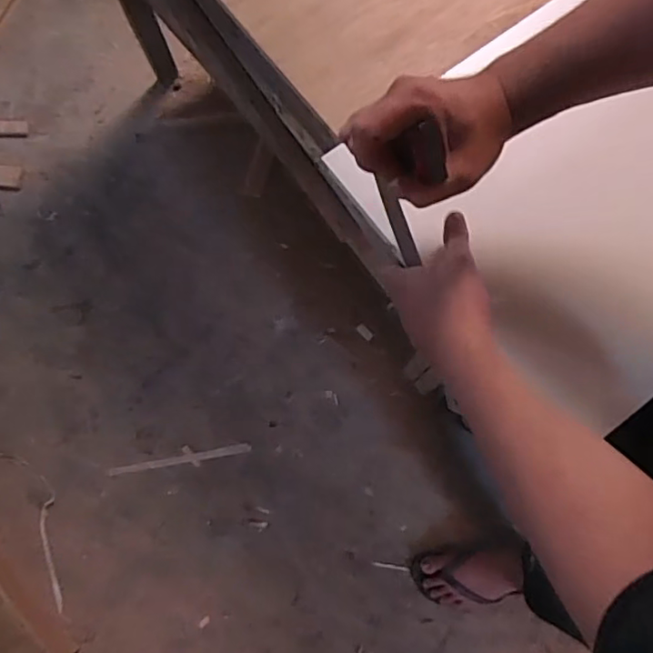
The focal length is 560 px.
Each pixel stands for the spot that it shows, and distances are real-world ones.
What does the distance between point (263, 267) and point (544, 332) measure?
985 millimetres

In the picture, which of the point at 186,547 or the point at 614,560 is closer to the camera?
the point at 614,560

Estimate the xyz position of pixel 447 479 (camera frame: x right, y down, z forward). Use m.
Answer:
(0.288, 0.363, 1.319)

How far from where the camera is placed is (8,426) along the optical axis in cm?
134.6

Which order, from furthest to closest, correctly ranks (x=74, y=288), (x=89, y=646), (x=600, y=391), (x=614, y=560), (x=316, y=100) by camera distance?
(x=74, y=288) > (x=89, y=646) > (x=316, y=100) > (x=600, y=391) > (x=614, y=560)

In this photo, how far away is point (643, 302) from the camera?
52.7 cm

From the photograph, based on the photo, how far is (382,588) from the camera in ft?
4.168

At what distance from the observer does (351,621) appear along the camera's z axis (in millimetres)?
1259

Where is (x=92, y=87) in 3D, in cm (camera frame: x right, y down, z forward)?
(-64.9, -66.2, 154.2)

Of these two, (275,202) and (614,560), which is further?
(275,202)

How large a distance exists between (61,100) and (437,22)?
4.215ft

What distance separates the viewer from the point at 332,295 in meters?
1.405

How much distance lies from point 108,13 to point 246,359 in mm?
1082

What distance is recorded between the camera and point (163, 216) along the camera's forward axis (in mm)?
1454

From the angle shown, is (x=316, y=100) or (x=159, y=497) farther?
(x=159, y=497)

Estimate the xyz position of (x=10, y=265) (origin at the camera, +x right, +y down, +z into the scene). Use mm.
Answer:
(-805, -156, 1418)

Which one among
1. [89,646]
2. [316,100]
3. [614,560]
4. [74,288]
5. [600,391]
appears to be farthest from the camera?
[74,288]

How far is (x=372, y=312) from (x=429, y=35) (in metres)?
0.829

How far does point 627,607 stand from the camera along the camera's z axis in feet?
0.902

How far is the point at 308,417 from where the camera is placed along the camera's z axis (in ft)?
4.476

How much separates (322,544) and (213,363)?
502 mm

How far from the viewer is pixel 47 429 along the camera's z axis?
1352mm

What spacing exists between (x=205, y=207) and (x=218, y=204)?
37mm
